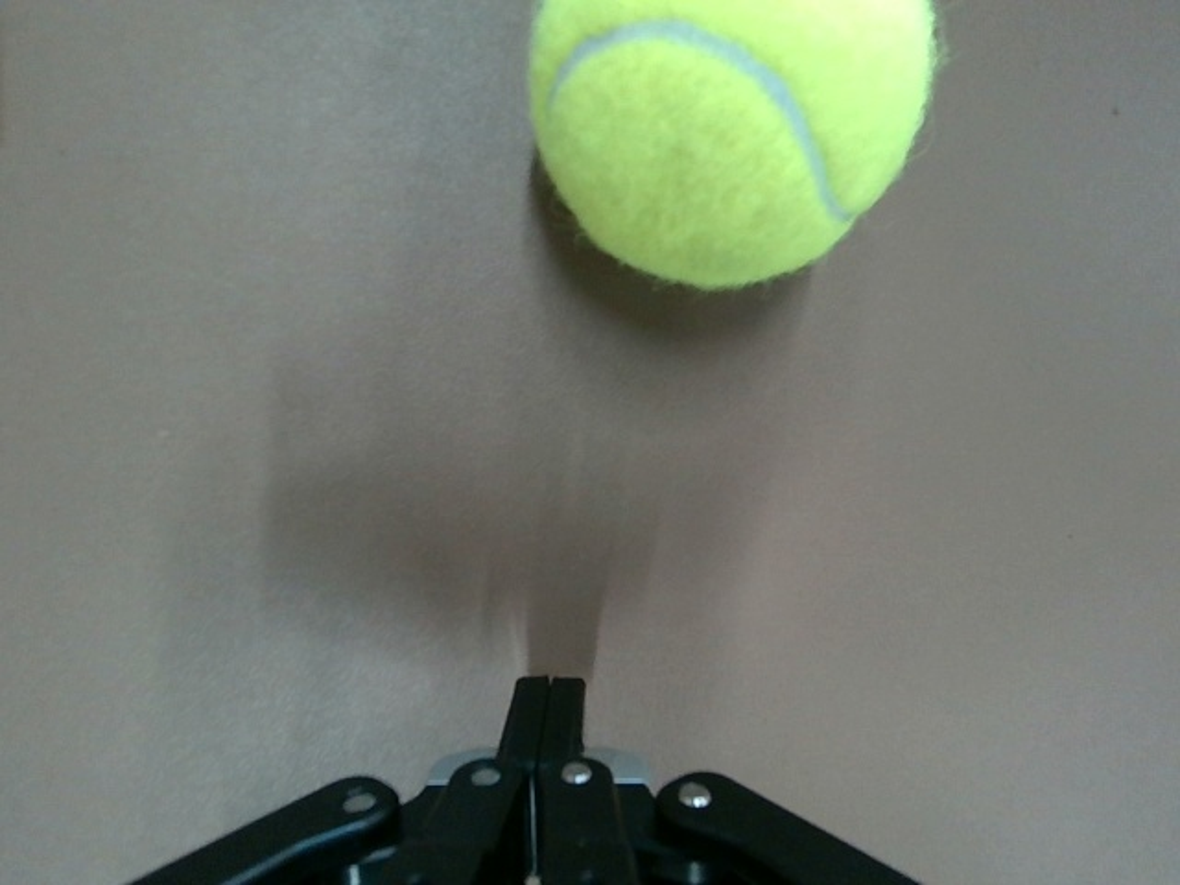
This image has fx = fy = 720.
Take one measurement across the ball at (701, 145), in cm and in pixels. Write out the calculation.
True size ~ 6.2 cm
Endpoints: (537, 145), (911, 145)
Size in the image = 911 - 537 = 374 px
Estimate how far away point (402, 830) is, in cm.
10.9
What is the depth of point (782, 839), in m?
0.098
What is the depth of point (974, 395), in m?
0.169
